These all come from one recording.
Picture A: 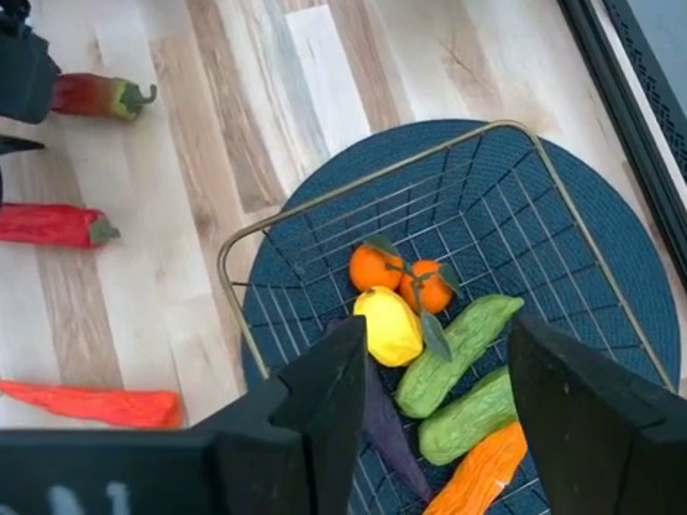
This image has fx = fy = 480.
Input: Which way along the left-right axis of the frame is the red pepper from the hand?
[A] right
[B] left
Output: [B]
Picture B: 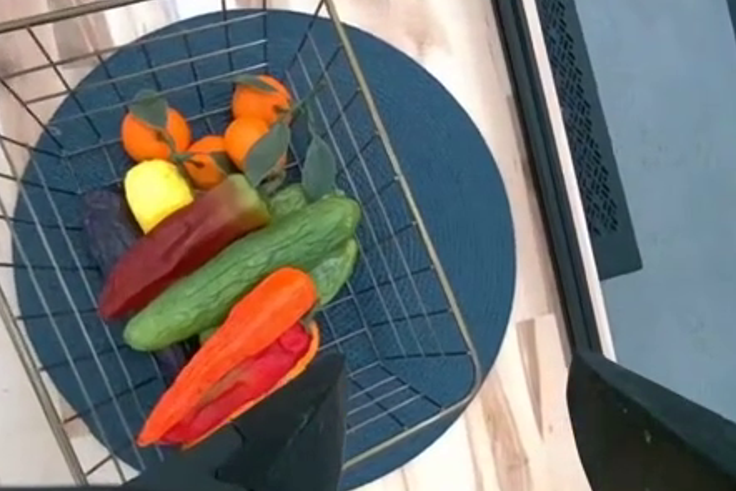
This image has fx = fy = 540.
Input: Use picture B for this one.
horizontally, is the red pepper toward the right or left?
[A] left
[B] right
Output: [A]
